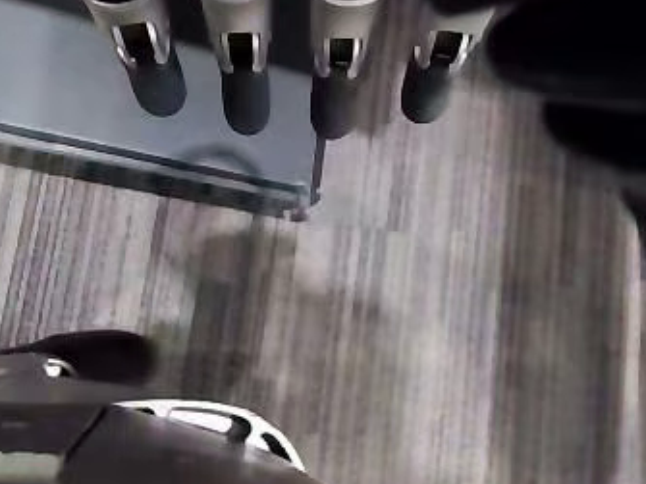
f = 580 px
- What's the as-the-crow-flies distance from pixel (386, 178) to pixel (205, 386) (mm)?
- 303 mm
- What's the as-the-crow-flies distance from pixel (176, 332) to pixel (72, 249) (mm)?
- 128 mm
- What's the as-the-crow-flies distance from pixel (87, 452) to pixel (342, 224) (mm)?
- 513 mm
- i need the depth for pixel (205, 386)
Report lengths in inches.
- 22.8 in
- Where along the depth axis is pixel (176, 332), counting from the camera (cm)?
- 58.0 cm
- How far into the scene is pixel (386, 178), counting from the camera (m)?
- 0.675 m
